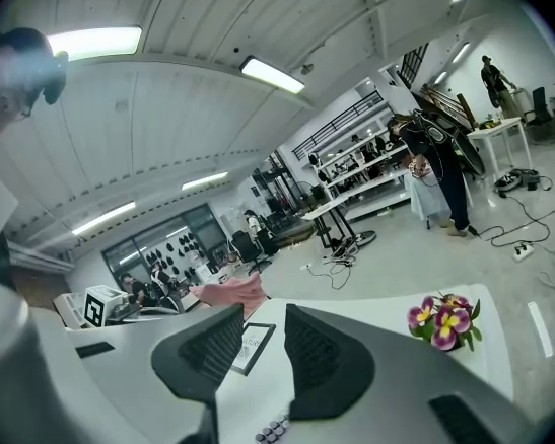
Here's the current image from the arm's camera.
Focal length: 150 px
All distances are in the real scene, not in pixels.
**Question:** distance the point at x=400, y=255 and the point at x=212, y=96
**Answer:** 3.12 m

**Question:** farther from camera: the point at x=183, y=225 than the point at x=278, y=294?
**Answer:** Yep

**Question:** depth from camera for the point at x=212, y=96
**Answer:** 1.66 m

**Question:** Along the viewing direction, how far away is the point at x=400, y=255?
**Answer:** 1.52 m

**Question:** Next: the point at x=196, y=221 or the point at x=133, y=227, which is closer to the camera?
**Answer:** The point at x=133, y=227

**Question:** What's the range from the camera to the point at x=356, y=226?
**Answer:** 3.02 m

**Question:** Estimate how far the point at x=356, y=226 lies from the point at x=278, y=294 in the physical scene.
**Answer:** 2.08 m

**Question:** How far is it from the point at x=196, y=221 over to the point at x=133, y=227?
**Answer:** 1.83 m

